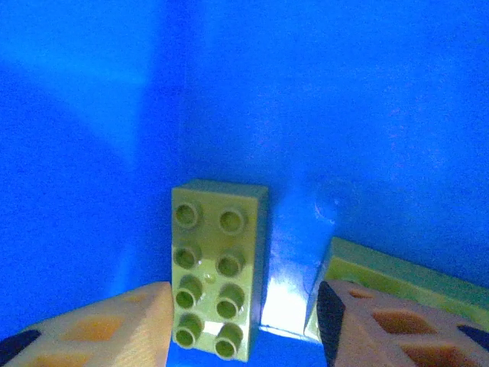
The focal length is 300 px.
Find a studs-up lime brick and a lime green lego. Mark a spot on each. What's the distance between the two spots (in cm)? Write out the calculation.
Studs-up lime brick: at (218, 217), depth: about 9.7 cm
Lime green lego: at (362, 265), depth: about 9.1 cm
Difference in the image plane: about 4.7 cm
Depth difference = 9.7 - 9.1 = 0.6 cm
Total distance = sqrt(difference in the image plane^2 + depth difference^2) = sqrt(4.7^2 + 0.6^2) = 4.7 cm
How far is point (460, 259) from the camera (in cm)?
9.9
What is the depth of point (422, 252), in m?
0.102
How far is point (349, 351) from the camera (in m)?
0.069
